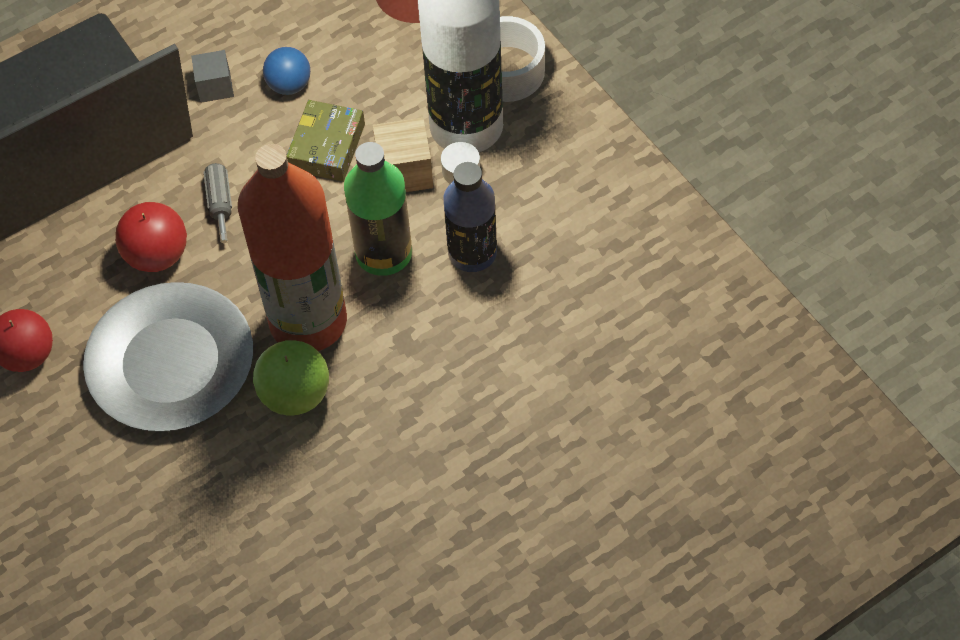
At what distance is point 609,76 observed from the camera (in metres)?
3.04

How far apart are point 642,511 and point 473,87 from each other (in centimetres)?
50.9

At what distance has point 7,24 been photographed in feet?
10.31

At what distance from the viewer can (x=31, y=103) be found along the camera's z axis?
2.10 meters

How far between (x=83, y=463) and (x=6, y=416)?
108 mm

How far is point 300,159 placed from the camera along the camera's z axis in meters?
2.03

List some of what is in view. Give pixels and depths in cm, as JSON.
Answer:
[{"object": "box", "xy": [326, 139], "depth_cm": 204.4}, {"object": "ball", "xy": [286, 70], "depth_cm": 206.9}]

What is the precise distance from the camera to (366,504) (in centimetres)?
184.0

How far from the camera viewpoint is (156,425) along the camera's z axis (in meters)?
1.88

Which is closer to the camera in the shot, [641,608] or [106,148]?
[641,608]

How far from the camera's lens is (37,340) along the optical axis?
1892 mm

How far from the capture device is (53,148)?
6.262 ft

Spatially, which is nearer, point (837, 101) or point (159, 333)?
point (159, 333)

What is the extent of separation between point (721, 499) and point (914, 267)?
1.13 metres

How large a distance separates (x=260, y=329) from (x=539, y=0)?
4.476ft

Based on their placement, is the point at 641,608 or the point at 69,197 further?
the point at 69,197

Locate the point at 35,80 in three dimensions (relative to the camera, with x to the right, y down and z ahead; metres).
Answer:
(-0.539, -0.290, 2.122)

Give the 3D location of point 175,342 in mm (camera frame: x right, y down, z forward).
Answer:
(-338, 25, 1941)
